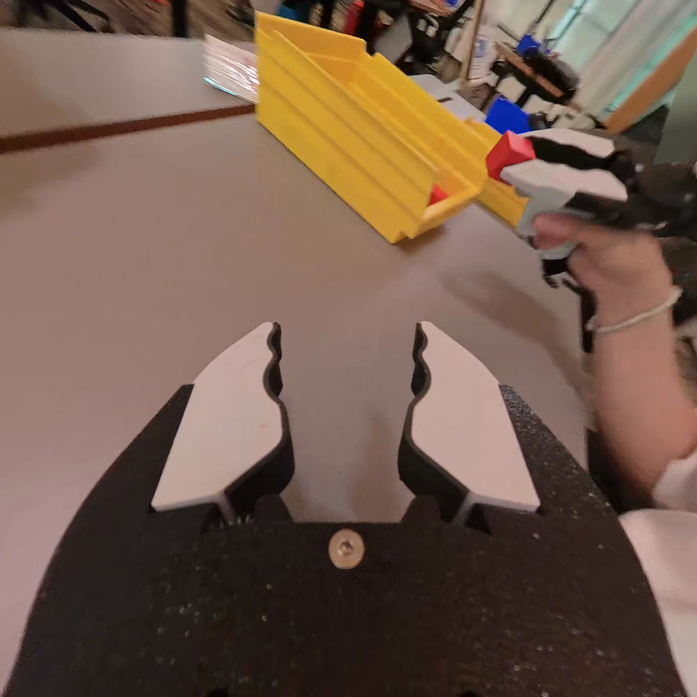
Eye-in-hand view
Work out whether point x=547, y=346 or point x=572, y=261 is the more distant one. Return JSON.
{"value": "point x=547, y=346"}
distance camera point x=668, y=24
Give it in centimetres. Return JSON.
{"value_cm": 390.1}
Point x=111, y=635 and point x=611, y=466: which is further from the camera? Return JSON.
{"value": "point x=611, y=466"}
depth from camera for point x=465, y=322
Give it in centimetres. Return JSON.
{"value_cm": 35.6}
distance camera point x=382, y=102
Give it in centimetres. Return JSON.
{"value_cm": 47.0}
